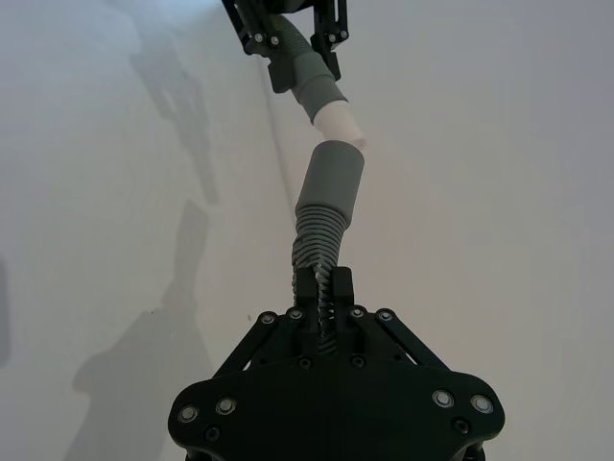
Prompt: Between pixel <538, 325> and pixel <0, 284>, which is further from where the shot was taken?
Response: pixel <538, 325>

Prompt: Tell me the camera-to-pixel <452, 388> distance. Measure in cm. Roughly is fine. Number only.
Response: 11

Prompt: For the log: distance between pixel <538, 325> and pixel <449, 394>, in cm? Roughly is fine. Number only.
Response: 33

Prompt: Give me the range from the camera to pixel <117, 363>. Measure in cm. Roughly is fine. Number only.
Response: 20

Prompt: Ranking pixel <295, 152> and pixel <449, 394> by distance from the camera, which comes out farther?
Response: pixel <295, 152>

